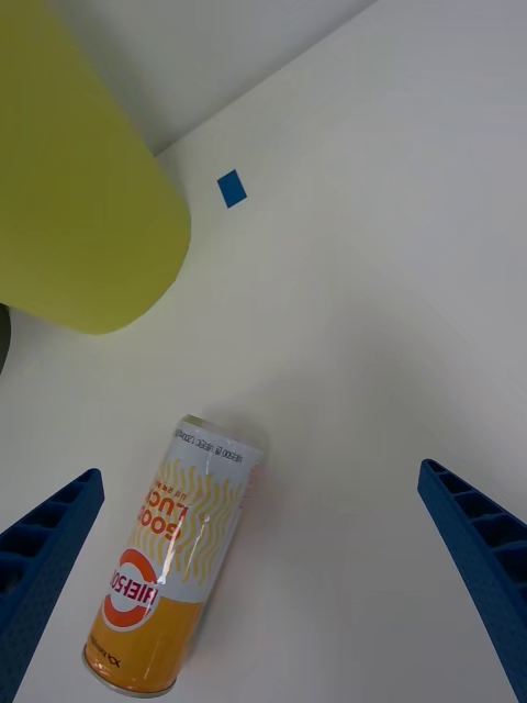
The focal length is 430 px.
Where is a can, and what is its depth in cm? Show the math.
Location: (175, 560)
Opposite edges: (128, 542), (215, 578)
Apparent size = √((215 - 128)² + (578 - 542)²) = 94 px
Real size ≈ 5.0 cm
Depth = focal length × real size / apparent size = 430 × 5.0 / 94 = 22.9 cm
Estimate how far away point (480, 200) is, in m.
0.271
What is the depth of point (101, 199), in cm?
26.6
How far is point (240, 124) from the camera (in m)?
0.390
